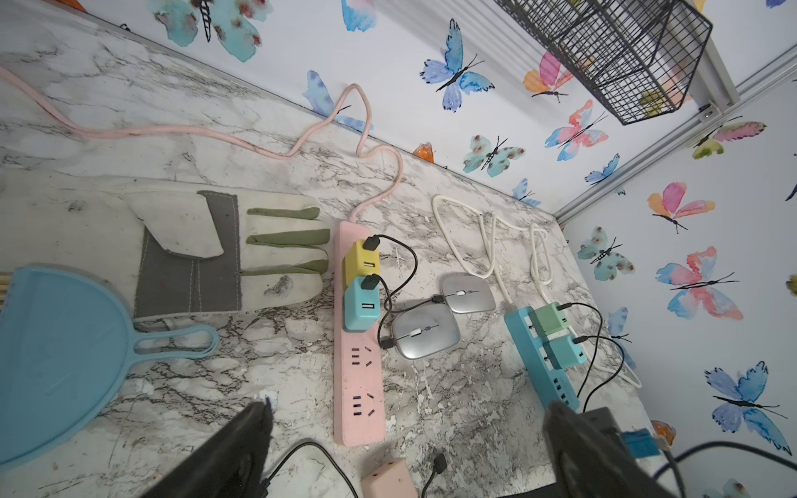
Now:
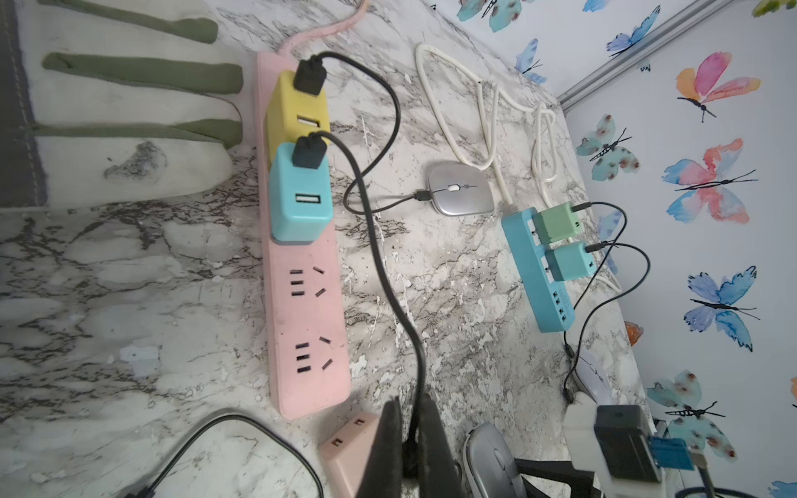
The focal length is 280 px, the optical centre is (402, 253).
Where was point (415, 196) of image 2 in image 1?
[432, 299]
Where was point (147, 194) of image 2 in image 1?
[281, 303]
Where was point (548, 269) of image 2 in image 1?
[547, 358]
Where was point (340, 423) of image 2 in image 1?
[377, 464]
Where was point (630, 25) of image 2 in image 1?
[599, 165]
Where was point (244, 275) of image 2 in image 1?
[323, 351]
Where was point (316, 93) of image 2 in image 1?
[373, 250]
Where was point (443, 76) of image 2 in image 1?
[452, 213]
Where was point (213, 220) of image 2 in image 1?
[309, 317]
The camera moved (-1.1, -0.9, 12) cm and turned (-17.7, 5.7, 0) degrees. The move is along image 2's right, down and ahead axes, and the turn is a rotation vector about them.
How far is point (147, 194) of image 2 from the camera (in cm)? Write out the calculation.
Match in image 1: (281, 303)
Lens distortion: small
With the camera's turn undone = (281, 303) rotated by (17.7, -5.7, 0) degrees = (247, 216)
Parallax in x = 247 − 147 = 100 px
Pixels from centre = 247 − 402 = -155 px
Depth = (focal length × move right − pixels from centre × move ahead) / parallax = (280 × (-1.1) − (-155) × 12) / 100 = (-308 − (-1860)) / 100 = 1552 / 100 = 15.5 cm
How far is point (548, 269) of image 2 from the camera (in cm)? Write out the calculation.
Match in image 1: (547, 358)
Lens distortion: small
With the camera's turn undone = (547, 358) rotated by (17.7, -5.7, 0) degrees = (506, 265)
Parallax in x = 506 − 548 = -42 px
Pixels from centre = 506 − 402 = 104 px
Depth = (focal length × move right − pixels from centre × move ahead) / parallax = (280 × (-1.1) − 104 × 12) / (-42) = (-308 − 1248) / (-42) = -1556 / (-42) = 37.0 cm
